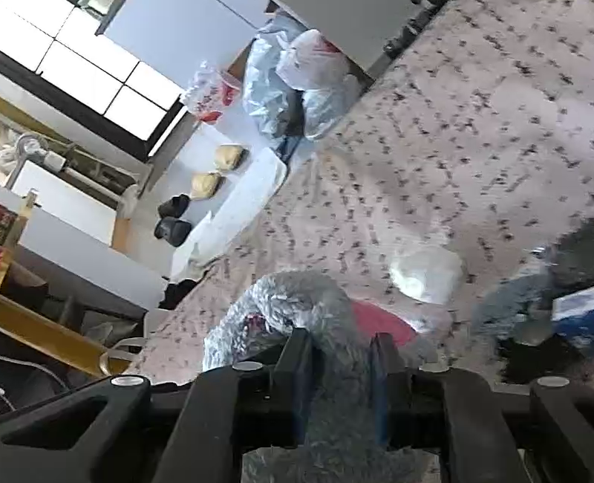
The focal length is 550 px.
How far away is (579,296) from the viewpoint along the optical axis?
24.4 centimetres

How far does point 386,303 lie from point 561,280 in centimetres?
17.1

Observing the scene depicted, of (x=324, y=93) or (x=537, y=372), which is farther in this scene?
(x=324, y=93)

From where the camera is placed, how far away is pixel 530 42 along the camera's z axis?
1.367 ft

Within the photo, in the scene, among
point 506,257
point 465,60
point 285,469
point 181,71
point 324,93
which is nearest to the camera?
point 285,469

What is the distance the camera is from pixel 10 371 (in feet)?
4.622

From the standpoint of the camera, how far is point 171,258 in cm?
228.3

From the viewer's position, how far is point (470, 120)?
1.491 ft

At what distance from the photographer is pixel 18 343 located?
4.583 feet

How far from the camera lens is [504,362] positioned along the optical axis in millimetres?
312

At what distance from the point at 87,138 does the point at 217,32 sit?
47.38 inches

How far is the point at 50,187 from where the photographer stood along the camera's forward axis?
2.920 meters

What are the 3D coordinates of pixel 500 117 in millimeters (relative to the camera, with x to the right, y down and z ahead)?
(165, -101, 422)

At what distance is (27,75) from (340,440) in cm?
348.3

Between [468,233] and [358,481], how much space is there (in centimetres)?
29.0

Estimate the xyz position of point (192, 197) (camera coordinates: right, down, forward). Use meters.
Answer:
(-0.453, -0.188, 2.376)

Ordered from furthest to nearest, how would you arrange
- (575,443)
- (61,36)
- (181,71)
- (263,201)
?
(61,36), (181,71), (263,201), (575,443)

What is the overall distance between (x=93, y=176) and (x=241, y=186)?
1626 mm

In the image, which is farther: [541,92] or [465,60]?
[465,60]

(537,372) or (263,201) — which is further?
(263,201)

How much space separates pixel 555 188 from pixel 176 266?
75.91 inches

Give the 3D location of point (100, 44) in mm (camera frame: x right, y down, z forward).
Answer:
(-1175, -1138, 2981)

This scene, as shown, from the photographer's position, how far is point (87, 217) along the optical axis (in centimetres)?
297.0
